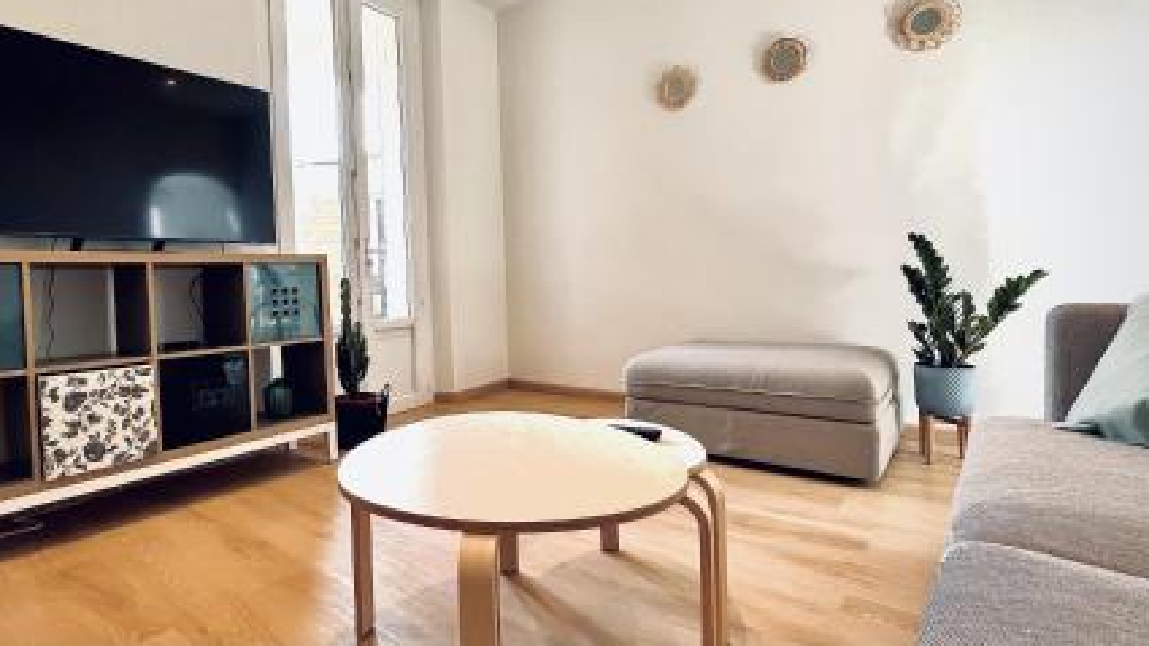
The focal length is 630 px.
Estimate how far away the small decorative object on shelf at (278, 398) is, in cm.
250.6
